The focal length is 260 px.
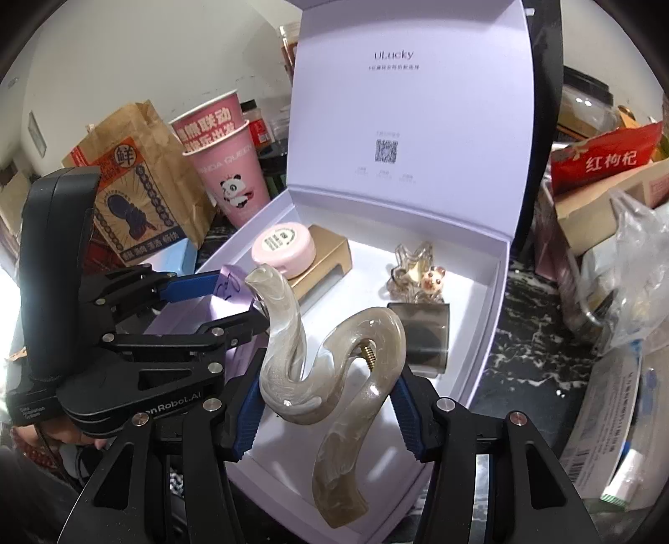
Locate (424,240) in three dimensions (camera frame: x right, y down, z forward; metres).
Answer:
(0.081, -0.038, 0.206)

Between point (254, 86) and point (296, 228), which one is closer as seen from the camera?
point (296, 228)

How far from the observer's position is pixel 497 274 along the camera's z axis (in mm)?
162

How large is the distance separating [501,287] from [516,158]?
92 millimetres

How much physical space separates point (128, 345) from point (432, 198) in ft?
0.718

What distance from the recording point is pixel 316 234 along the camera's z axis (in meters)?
0.226

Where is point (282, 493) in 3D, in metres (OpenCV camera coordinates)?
(-0.031, 0.138, 0.128)

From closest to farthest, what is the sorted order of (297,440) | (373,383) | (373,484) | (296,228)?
(373,383) < (373,484) < (297,440) < (296,228)

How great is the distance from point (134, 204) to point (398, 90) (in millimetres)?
334

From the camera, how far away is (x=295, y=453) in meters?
0.151

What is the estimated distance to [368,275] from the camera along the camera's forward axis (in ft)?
0.768

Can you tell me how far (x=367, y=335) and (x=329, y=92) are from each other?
21.7 cm

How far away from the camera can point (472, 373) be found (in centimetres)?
12.3

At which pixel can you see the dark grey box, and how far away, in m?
[422, 339], 0.151 m

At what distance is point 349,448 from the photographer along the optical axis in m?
0.082

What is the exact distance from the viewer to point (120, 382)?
76mm

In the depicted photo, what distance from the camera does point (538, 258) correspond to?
186 mm

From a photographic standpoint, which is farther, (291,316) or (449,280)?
(449,280)
